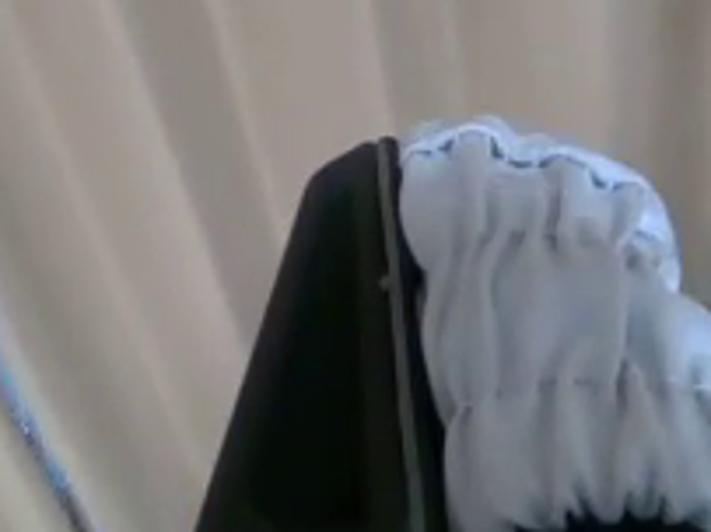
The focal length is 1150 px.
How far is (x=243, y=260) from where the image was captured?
1.030 m

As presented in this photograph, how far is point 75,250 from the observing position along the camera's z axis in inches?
38.71

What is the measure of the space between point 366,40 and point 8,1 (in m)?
0.273

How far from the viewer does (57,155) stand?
922 millimetres

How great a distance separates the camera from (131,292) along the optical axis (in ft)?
3.356

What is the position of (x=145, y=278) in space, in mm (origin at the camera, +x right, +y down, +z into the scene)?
(-190, 8, 1008)

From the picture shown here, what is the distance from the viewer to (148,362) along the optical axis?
3.622 ft

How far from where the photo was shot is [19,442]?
1.029 m

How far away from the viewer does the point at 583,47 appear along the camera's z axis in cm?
100.8

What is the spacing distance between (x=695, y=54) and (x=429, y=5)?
0.905 feet

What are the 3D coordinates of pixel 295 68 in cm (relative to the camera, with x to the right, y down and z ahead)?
(-5.2, -16.4, 92.8)

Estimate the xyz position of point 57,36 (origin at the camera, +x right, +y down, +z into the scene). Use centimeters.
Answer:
(-22.3, -17.2, 83.3)

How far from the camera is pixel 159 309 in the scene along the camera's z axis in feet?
3.385

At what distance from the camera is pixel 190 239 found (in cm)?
96.5

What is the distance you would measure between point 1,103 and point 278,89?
0.731 ft
